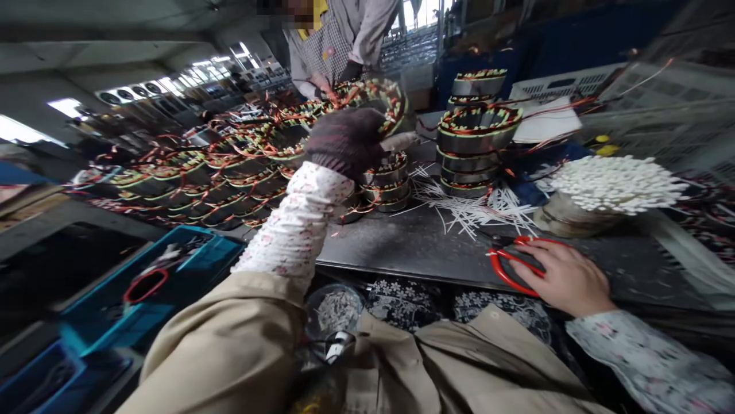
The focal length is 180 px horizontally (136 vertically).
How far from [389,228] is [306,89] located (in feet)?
3.279

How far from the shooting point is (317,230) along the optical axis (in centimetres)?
22.9

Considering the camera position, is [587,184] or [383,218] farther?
[383,218]

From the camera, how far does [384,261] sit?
0.372 m

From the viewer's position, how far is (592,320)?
216 millimetres

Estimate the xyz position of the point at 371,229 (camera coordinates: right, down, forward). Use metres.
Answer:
(0.016, 0.069, 0.440)

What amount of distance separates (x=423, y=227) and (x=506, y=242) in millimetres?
154

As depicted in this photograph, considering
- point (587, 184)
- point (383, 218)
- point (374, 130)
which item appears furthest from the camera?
point (383, 218)

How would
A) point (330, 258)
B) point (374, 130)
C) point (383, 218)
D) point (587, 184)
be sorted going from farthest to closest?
1. point (383, 218)
2. point (330, 258)
3. point (587, 184)
4. point (374, 130)

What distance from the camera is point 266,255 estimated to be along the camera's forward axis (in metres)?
0.212

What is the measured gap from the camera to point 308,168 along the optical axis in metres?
0.203

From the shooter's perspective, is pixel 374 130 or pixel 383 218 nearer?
pixel 374 130

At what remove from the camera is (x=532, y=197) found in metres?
0.361

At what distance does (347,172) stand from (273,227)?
0.122 meters

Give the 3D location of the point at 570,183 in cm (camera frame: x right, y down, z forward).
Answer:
(28.2, -4.5, 24.8)

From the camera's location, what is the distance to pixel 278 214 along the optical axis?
0.220 m

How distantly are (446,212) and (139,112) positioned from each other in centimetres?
617.2

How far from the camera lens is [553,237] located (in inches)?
12.87

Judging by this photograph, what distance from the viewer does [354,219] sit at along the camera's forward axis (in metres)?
0.467

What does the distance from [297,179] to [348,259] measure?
273mm

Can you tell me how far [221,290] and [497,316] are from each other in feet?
1.598

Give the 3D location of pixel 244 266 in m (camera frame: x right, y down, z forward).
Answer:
(-0.144, 0.092, 0.215)
